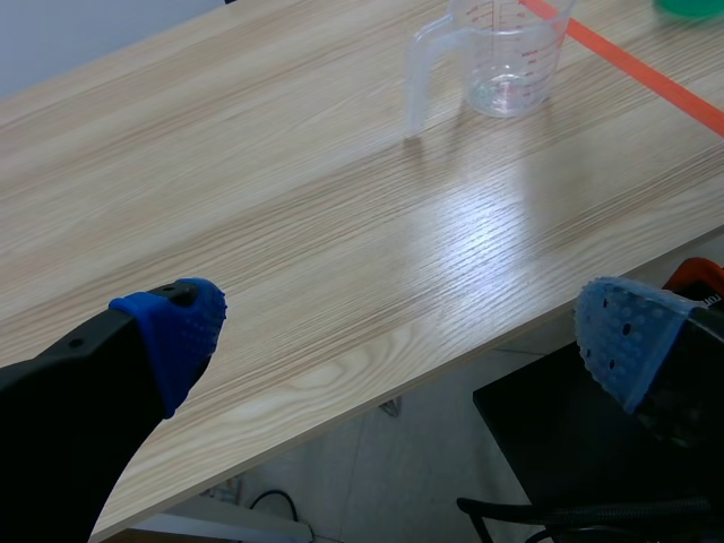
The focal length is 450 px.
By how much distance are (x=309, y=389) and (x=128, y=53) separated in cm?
55.3

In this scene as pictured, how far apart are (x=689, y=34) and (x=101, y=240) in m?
0.559

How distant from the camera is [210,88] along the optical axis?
499 mm

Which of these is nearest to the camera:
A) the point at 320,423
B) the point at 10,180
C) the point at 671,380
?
the point at 671,380

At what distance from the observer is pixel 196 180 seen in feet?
1.373

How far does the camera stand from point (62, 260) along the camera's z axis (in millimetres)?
394

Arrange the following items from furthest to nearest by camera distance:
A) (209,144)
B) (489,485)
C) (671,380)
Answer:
(489,485), (209,144), (671,380)

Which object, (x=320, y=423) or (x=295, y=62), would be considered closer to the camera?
(x=320, y=423)

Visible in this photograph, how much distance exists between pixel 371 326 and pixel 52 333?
0.850ft

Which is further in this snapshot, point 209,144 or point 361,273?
point 209,144

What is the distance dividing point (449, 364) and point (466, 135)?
208 millimetres

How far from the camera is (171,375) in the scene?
0.093 m

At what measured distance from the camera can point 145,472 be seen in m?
0.275

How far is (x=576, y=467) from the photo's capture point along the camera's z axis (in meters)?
0.435

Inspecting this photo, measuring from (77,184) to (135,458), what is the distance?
0.310 m

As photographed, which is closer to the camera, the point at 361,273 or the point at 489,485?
the point at 361,273

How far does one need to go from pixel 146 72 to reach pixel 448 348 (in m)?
0.516

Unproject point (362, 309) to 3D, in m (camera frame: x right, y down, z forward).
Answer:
(-0.002, 0.020, 0.309)

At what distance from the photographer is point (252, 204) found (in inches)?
15.19

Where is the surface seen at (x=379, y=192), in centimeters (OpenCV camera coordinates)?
(1.2, -7.1, 36.5)

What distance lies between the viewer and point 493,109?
377 millimetres

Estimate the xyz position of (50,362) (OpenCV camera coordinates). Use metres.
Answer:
(-0.048, 0.012, 0.067)

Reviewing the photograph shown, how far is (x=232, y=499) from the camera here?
3.203 ft
